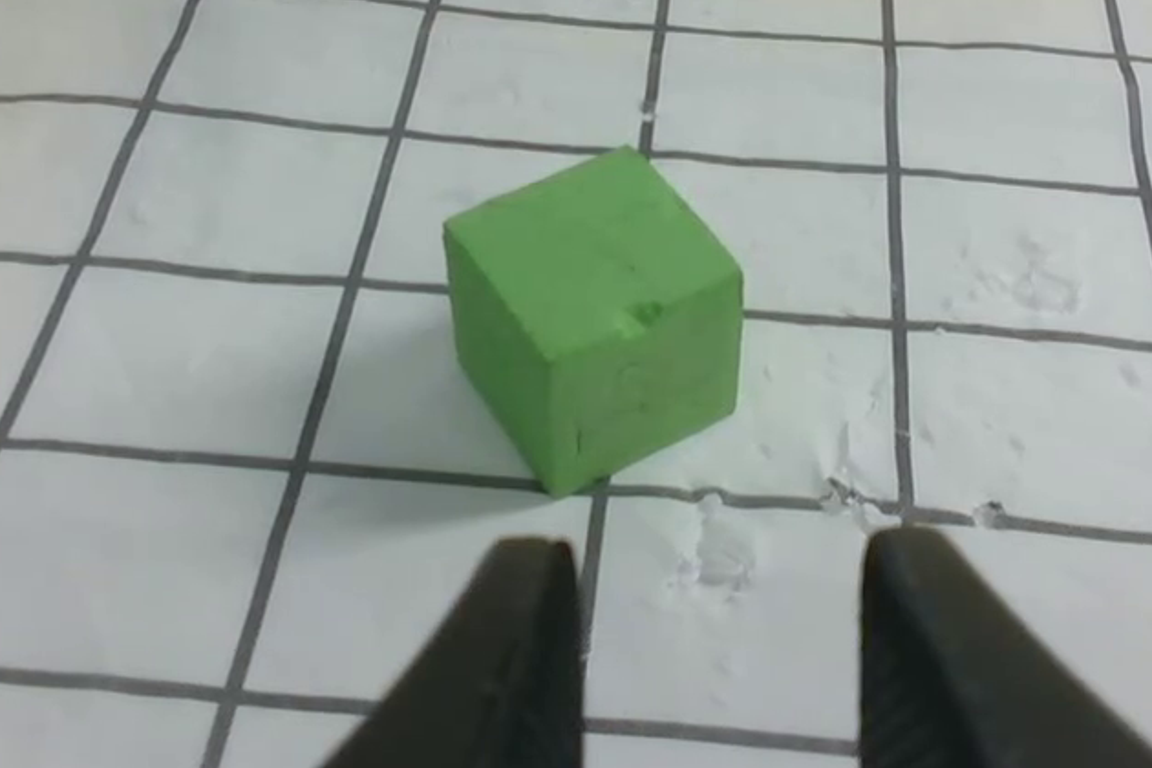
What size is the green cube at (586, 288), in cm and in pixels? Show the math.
Actual size ≈ 4.6 cm
Opposite edges: (535, 183), (664, 444)
Apparent size = sqrt((664 - 535)^2 + (444 - 183)^2) = 291 px
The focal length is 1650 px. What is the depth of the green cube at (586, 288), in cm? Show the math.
Distance from the camera = focal length * actual size / apparent size = 1650 * 4.6 / 291 = 26.1 cm
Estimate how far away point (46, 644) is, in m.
0.239
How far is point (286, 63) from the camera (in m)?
0.334
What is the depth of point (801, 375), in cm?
27.9
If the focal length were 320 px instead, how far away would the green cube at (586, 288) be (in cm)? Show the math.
Distance from the camera = focal length * actual size / apparent size = 320 * 4.6 / 291 = 5.1 cm
